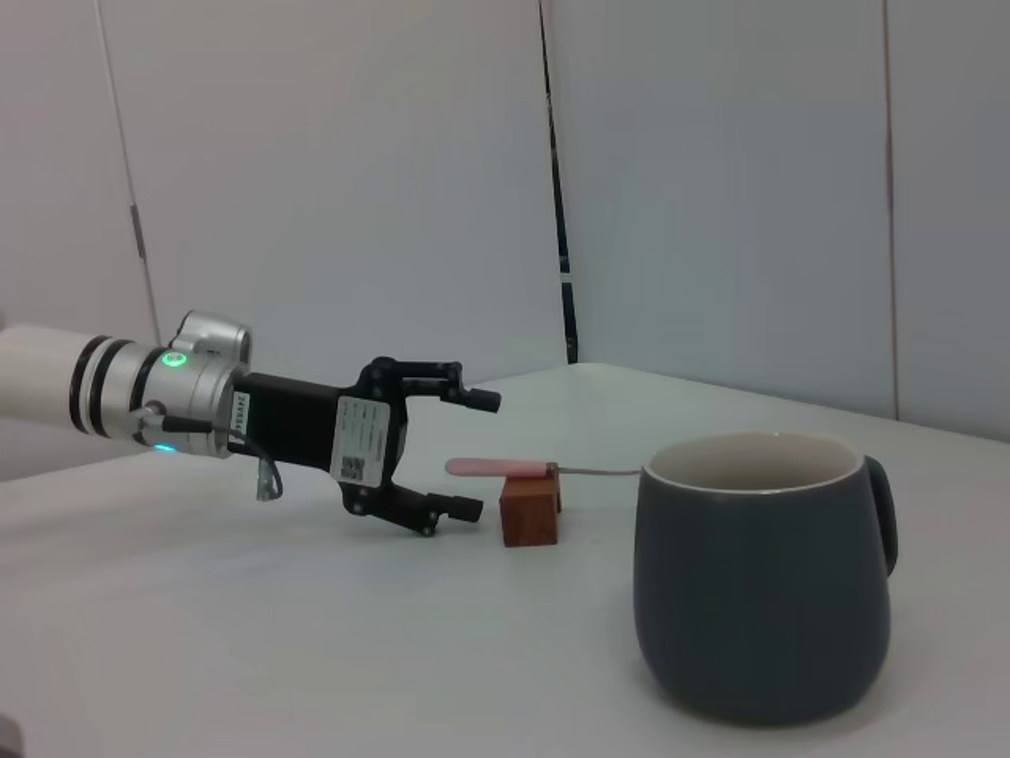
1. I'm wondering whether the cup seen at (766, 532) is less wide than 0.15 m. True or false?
True.
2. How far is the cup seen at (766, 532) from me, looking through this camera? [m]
0.318 m.
